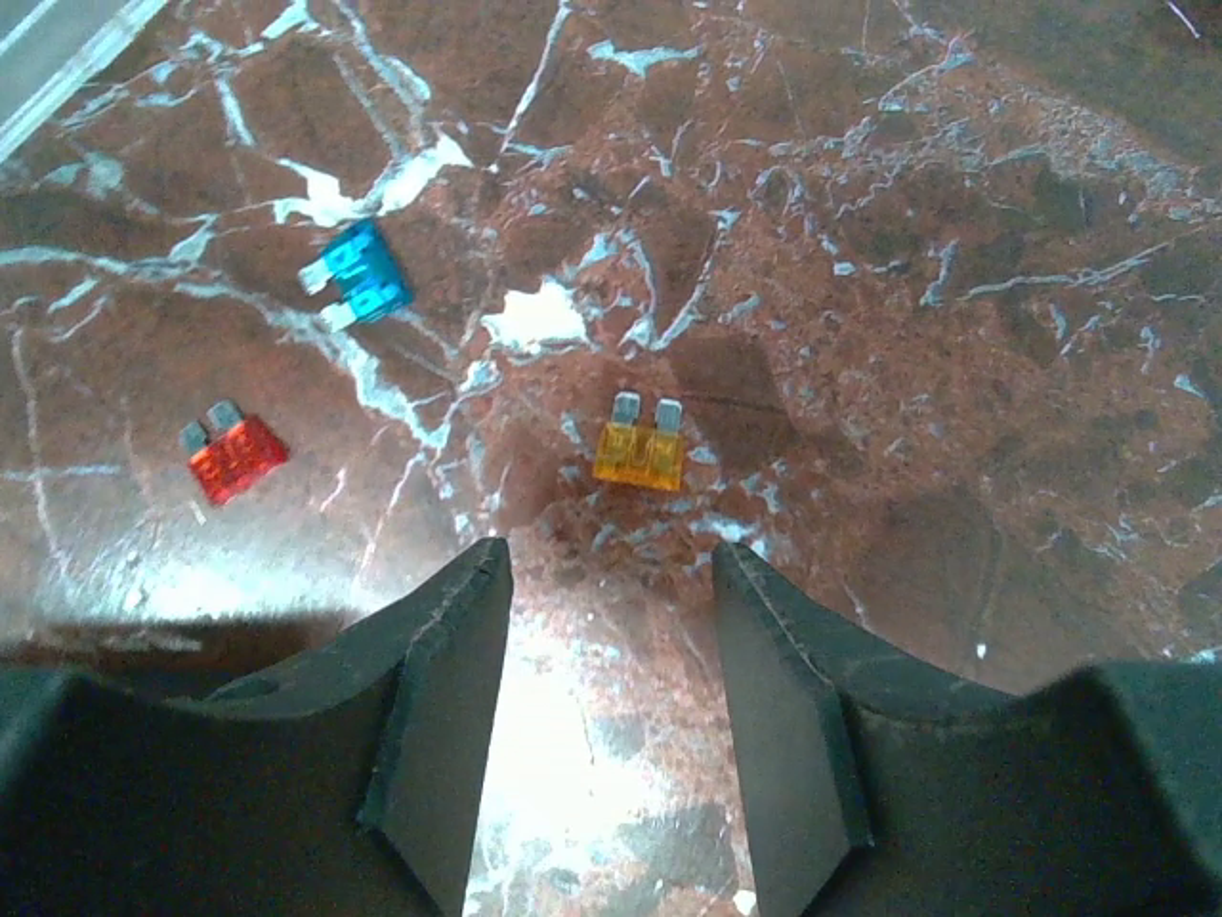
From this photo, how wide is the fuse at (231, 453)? 0.020 m
